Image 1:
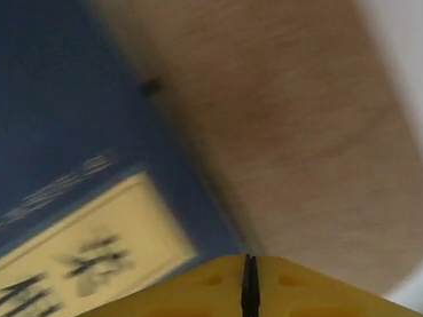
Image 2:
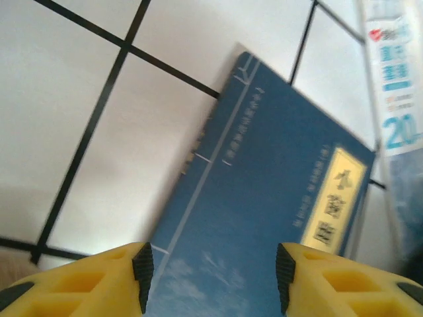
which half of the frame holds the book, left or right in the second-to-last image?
Left
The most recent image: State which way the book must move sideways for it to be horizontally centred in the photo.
Left
